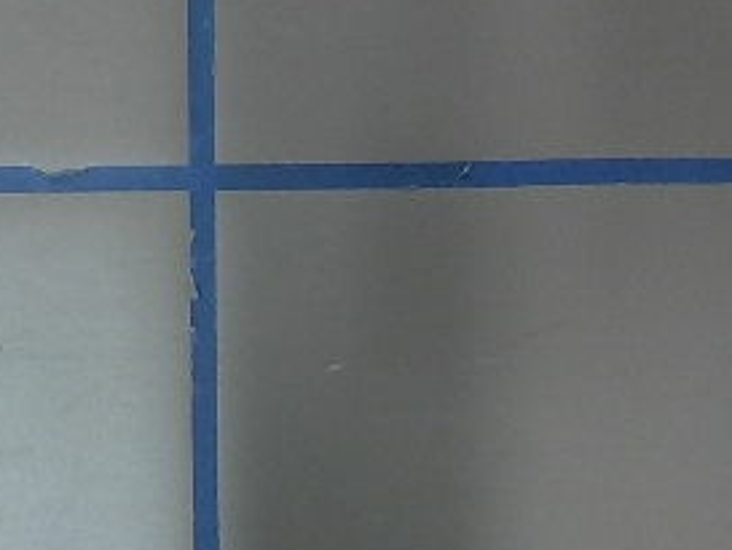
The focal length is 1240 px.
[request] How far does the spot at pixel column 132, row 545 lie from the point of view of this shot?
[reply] That's 18.8 inches.
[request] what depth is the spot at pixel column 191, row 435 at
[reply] That's 18.9 inches.
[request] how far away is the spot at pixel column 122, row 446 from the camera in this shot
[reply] That's 18.7 inches.
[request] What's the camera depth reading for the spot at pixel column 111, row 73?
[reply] 18.4 inches, roughly.
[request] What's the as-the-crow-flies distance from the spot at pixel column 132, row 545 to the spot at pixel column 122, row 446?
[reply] 1.6 inches or so.
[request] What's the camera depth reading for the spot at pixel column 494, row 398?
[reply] It's 19.5 inches away.
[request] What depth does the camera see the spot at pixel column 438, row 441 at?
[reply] Looks like 19.4 inches.
